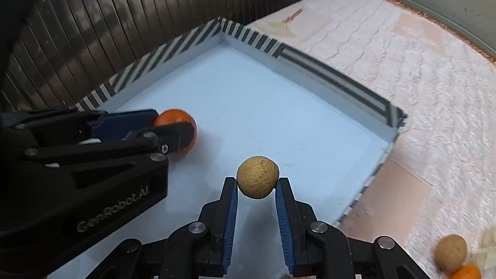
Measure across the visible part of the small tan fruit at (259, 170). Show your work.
Real size ≈ 2.4 cm
Edge pixels: (247, 196), (266, 157)
Size in pixels = sqrt((266 - 247)^2 + (196 - 157)^2) = 43 px
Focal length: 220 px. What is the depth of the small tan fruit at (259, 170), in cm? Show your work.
Depth = focal length * real size / size in pixels = 220 * 2.4 / 43 = 12.3 cm
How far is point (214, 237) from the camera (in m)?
0.07
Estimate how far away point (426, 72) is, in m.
0.22
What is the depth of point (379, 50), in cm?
24.6
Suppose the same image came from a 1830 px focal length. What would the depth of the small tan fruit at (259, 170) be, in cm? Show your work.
Depth = focal length * real size / size in pixels = 1830 * 2.4 / 43 = 102.1 cm
